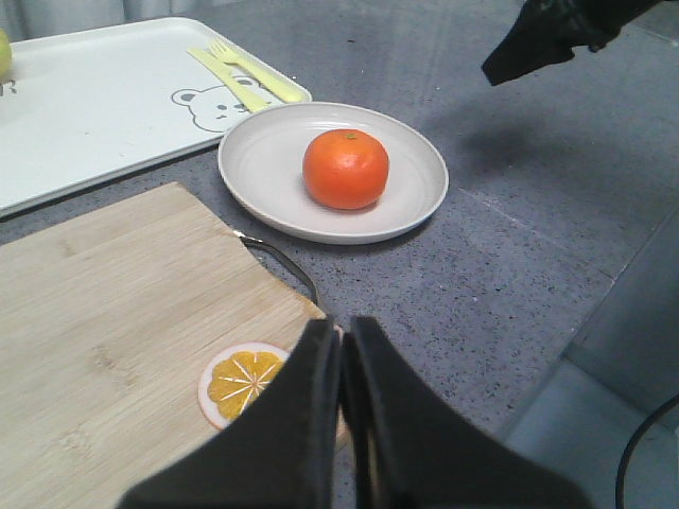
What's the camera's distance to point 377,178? 16.3 inches.
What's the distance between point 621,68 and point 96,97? 27.5 inches.
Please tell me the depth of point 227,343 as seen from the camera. 12.1 inches.
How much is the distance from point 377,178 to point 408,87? 10.3 inches.
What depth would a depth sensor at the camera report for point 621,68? 29.8 inches.
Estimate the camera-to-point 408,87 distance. 25.0 inches.
